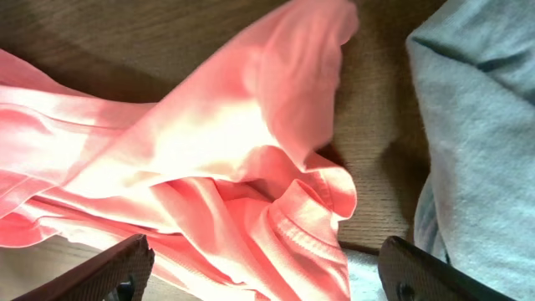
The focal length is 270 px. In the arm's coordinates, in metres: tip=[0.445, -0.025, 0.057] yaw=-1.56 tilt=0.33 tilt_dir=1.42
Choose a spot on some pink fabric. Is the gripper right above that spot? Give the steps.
Pink fabric: pixel (194, 170)
Going straight down, the gripper lands at: (294, 189)
Error right in the image ≈ -0.059 m
Error up in the image ≈ 0.000 m
Image right, in the arm's axes = (cos(yaw), sin(yaw)) = (cos(-1.56), sin(-1.56)) = (0.011, -1.000)
Image up, in the arm's axes = (-sin(yaw), cos(yaw)) = (1.000, 0.011)
Move = error right * image right + error up * image up = -0.059 * (0.011, -1.000) + 0.000 * (1.000, 0.011) = (-0.001, 0.059) m
Target = tip + move = (0.445, -0.025) + (-0.001, 0.059) = (0.444, 0.034) m
Distance to move = sqrt((-0.001)^2 + 0.059^2) = 0.059 m
Lined up (within 0.02 m)? 0.059 >= 0.02, so no
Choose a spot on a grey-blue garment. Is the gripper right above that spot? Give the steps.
Grey-blue garment: pixel (471, 46)
Going straight down, the gripper lands at: (294, 189)
Error right in the image ≈ 0.056 m
Error up in the image ≈ 0.067 m
Image right, in the arm's axes = (cos(yaw), sin(yaw)) = (cos(-1.56), sin(-1.56)) = (0.011, -1.000)
Image up, in the arm's axes = (-sin(yaw), cos(yaw)) = (1.000, 0.011)
Move = error right * image right + error up * image up = 0.056 * (0.011, -1.000) + 0.067 * (1.000, 0.011) = (0.068, -0.055) m
Target = tip + move = (0.445, -0.025) + (0.068, -0.055) = (0.513, -0.080) m
Distance to move = sqrt(0.068^2 + (-0.055)^2) = 0.087 m
Lined up (within 0.02 m)? 0.087 >= 0.02, so no
